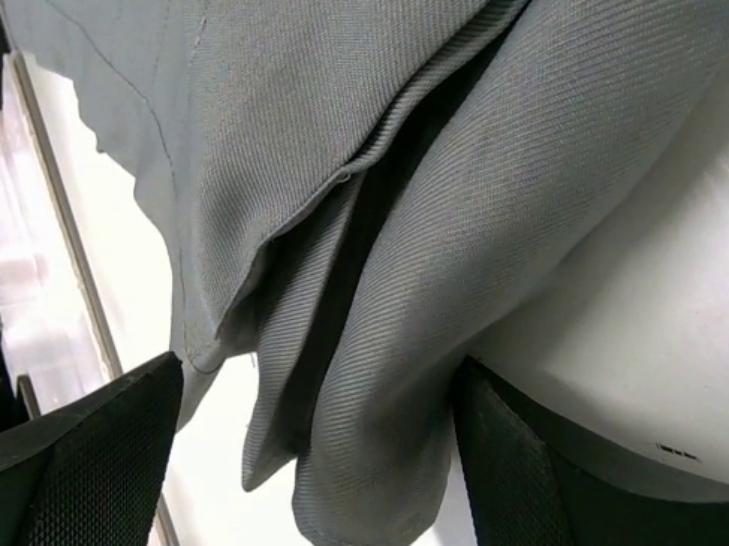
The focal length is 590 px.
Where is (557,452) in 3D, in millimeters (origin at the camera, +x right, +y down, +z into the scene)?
(28, 26, 86)

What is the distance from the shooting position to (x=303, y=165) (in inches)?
4.10

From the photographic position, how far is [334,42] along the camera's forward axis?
0.324ft

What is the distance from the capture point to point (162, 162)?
23.6cm

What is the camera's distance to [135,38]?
228 millimetres

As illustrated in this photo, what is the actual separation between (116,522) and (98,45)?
0.229 meters

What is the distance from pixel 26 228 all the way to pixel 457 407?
1.749 feet

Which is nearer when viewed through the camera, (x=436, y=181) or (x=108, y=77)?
(x=436, y=181)

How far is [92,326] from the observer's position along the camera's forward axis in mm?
410

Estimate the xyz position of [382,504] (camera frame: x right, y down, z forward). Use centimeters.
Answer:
(0.4, 5.0, 12.5)

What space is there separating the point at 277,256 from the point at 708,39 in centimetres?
7.7

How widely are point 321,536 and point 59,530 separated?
66 mm

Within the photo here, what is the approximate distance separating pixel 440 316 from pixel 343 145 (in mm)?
33

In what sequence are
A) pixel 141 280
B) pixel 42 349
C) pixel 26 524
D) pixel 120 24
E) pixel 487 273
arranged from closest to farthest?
pixel 26 524 < pixel 487 273 < pixel 120 24 < pixel 141 280 < pixel 42 349

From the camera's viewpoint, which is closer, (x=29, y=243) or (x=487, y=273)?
(x=487, y=273)

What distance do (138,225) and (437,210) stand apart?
0.262 meters

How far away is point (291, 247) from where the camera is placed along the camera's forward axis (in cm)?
11.4

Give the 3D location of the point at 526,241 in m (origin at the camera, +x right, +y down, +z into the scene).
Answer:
(0.024, -0.005, 0.090)

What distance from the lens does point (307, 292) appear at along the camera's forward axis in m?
0.111

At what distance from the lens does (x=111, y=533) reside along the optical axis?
3.94 inches

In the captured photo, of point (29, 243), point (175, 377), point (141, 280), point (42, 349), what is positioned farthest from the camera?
point (42, 349)

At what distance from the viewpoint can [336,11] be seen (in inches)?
3.85

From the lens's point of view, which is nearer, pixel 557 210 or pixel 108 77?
pixel 557 210
